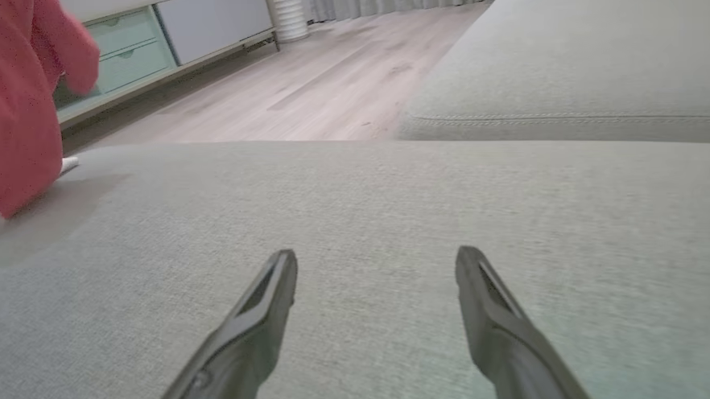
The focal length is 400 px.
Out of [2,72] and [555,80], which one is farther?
[555,80]

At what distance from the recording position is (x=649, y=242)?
165mm

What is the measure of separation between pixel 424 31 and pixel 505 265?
8.893 ft

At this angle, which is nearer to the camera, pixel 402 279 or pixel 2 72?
pixel 402 279

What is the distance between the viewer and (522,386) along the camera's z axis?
0.07 m

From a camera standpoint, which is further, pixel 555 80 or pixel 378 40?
pixel 378 40

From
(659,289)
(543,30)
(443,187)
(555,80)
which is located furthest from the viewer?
(543,30)

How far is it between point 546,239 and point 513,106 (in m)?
0.31

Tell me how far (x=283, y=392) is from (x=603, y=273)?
13.3cm

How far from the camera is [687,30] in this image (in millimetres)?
463

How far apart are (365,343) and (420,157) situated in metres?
0.17

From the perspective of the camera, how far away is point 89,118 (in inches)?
85.21

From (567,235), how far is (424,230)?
0.218ft

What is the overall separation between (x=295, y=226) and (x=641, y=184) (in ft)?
0.63

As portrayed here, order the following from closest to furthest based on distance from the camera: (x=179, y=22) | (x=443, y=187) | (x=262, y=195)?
1. (x=443, y=187)
2. (x=262, y=195)
3. (x=179, y=22)

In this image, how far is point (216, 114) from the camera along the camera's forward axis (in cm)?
192.4

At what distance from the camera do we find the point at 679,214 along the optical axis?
0.581ft

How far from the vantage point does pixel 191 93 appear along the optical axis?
93.20 inches

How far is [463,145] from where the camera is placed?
0.30 metres

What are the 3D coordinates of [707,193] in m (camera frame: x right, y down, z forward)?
(0.177, -0.003, 0.189)

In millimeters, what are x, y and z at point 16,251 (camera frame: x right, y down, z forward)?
(-245, 38, 288)

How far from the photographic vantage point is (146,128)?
1953mm

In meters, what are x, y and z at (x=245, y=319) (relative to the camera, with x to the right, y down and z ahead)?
(-0.023, 0.026, 0.084)
